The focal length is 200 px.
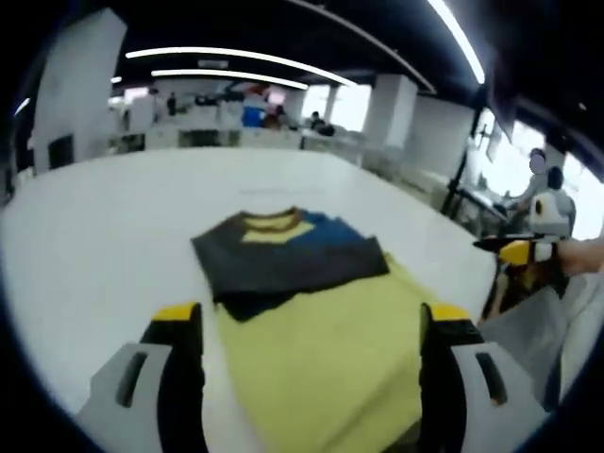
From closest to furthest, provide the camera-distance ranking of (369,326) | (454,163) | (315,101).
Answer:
(369,326) → (454,163) → (315,101)

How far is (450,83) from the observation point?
278.2cm

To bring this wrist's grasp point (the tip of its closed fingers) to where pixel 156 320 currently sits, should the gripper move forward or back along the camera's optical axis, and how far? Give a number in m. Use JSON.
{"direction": "back", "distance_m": 0.061}

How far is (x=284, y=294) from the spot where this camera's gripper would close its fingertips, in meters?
0.128

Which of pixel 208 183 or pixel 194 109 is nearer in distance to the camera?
pixel 208 183

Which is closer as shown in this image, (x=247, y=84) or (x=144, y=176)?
(x=144, y=176)

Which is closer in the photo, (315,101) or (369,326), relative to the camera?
(369,326)

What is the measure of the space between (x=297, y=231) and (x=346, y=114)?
6193 millimetres

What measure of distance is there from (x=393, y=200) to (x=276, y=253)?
570 mm

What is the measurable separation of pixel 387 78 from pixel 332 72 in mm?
1976

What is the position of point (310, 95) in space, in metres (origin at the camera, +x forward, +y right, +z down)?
(6.497, -0.008, -4.674)

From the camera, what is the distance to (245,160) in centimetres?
77.8

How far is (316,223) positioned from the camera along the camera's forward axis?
1.404 ft

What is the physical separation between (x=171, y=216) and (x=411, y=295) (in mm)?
471

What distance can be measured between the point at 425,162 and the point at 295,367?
536.9 centimetres

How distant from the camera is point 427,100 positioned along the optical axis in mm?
3879

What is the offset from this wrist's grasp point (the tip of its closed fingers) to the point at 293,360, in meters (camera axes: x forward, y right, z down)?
(0.042, -0.015, 0.091)

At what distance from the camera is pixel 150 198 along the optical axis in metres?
0.374

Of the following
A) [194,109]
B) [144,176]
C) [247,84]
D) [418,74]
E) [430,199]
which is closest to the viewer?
[144,176]

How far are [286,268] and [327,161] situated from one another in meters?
0.881

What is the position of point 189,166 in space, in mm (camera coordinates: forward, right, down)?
(606, -432, -193)

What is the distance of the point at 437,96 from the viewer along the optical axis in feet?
11.917

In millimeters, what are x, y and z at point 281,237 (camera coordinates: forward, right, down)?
(361, -52, 30)

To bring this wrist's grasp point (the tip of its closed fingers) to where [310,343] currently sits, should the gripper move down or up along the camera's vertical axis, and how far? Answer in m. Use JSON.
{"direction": "down", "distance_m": 0.083}

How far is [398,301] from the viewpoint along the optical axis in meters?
0.270

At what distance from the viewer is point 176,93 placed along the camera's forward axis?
4.472 m

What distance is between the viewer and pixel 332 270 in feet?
0.993
